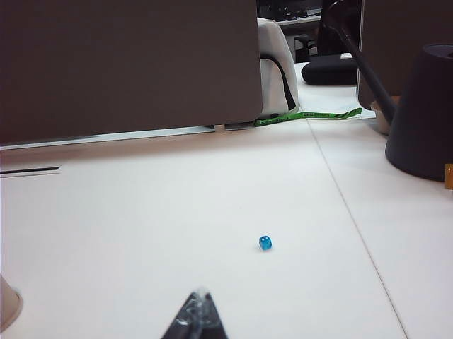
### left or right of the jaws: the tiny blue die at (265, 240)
right

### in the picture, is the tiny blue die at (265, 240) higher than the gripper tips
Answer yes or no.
Yes.

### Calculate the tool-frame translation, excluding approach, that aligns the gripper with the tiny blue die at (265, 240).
4.4 cm to the right, 18.3 cm down.

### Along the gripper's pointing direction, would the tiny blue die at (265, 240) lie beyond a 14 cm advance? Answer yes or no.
Yes.

